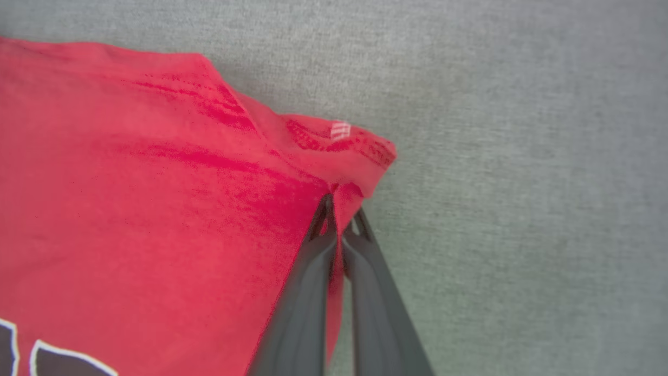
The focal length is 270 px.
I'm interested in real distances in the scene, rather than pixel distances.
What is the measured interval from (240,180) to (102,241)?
0.246ft

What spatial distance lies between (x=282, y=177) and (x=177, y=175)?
0.165ft

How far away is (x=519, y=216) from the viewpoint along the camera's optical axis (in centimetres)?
12.5

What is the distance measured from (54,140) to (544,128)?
24.3cm

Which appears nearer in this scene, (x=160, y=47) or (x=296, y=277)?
(x=296, y=277)

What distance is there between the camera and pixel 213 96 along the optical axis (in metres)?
0.125

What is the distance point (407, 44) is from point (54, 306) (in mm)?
220

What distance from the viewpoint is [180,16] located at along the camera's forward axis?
5.22 inches

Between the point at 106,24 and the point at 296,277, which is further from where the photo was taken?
the point at 106,24

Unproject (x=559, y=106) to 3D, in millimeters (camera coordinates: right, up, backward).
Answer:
(113, 41, -127)

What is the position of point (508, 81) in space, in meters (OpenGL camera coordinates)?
(0.087, 0.053, -0.128)

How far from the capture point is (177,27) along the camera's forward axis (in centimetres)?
13.2

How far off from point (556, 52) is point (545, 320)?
0.443ft

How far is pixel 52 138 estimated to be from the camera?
4.98 inches

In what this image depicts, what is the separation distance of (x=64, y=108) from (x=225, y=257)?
0.363 feet

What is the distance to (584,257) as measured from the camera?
0.125 m

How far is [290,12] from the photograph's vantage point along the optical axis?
0.132m

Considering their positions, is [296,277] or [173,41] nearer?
[296,277]

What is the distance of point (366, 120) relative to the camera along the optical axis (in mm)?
127

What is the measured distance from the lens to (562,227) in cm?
12.5

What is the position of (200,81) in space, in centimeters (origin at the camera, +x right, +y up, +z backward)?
(-6.4, 5.1, -12.5)
